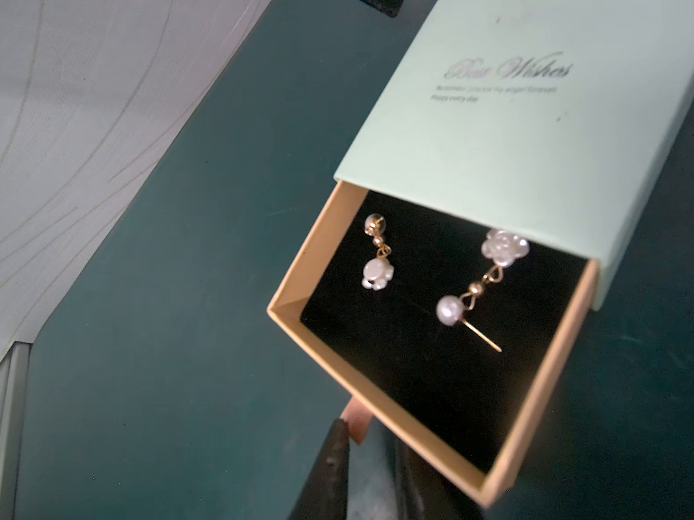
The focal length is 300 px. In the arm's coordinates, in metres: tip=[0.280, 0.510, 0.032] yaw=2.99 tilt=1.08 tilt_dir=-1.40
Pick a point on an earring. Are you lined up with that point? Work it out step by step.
Earring: at (377, 269)
Going straight down, the gripper lands at: (398, 444)
Error right in the image ≈ 0.005 m (measured in the arm's xy plane; from this camera angle, the point appears left of the landing spot)
Error up in the image ≈ 0.055 m
Image right, in the arm's axes = (cos(yaw), sin(yaw)) = (cos(2.99), sin(2.99)) = (-0.989, 0.151)
Image up, in the arm's axes = (-sin(yaw), cos(yaw)) = (-0.151, -0.989)
Move = error right * image right + error up * image up = 0.005 * (-0.989, 0.151) + 0.055 * (-0.151, -0.989) = (-0.013, -0.054) m
New position = tip + move = (0.280, 0.510) + (-0.013, -0.054) = (0.267, 0.456) m
Length of the move = sqrt((-0.013)^2 + (-0.054)^2) = 0.056 m
Lined up (within 0.02 m)? 0.056 >= 0.02, so no
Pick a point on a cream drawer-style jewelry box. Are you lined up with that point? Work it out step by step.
Cream drawer-style jewelry box: at (518, 132)
Going straight down, the gripper lands at: (398, 444)
Error right in the image ≈ 0.061 m
Error up in the image ≈ 0.073 m
Image right, in the arm's axes = (cos(yaw), sin(yaw)) = (cos(2.99), sin(2.99)) = (-0.989, 0.151)
Image up, in the arm's axes = (-sin(yaw), cos(yaw)) = (-0.151, -0.989)
Move = error right * image right + error up * image up = 0.061 * (-0.989, 0.151) + 0.073 * (-0.151, -0.989) = (-0.071, -0.063) m
New position = tip + move = (0.280, 0.510) + (-0.071, -0.063) = (0.209, 0.447) m
Length of the move = sqrt((-0.071)^2 + (-0.063)^2) = 0.095 m
Lined up (within 0.02 m)? 0.095 >= 0.02, so no
